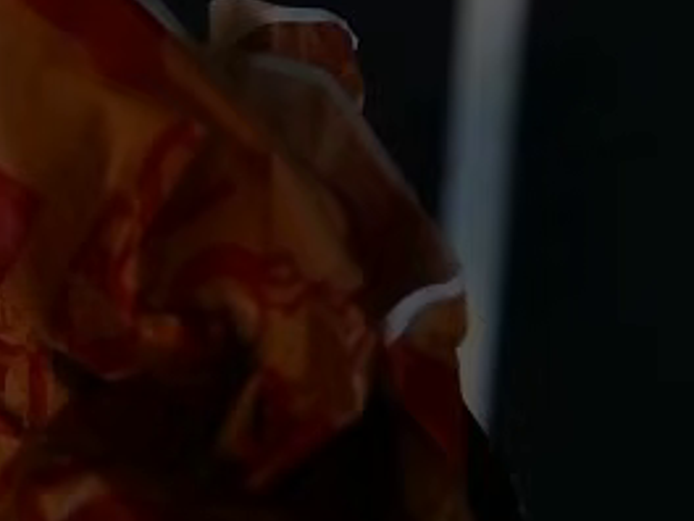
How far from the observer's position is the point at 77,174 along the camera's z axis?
70mm

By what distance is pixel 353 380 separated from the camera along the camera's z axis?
0.229 ft

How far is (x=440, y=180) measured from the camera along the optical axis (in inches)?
25.37

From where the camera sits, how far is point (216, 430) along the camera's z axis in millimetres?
69

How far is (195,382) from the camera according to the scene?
0.069 m

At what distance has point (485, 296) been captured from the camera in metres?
0.676

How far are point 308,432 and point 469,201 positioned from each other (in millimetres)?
591

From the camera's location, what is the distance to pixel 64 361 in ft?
0.231

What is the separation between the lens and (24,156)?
71mm

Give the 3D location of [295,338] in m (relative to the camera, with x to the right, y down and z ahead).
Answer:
(-0.003, 0.005, 0.069)

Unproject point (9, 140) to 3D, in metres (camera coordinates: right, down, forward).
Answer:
(-0.023, -0.008, 0.071)

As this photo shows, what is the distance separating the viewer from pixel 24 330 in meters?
0.071

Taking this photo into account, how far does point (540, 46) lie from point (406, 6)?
0.274 feet

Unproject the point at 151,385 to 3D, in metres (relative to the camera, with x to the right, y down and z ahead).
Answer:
(-0.013, 0.008, 0.069)
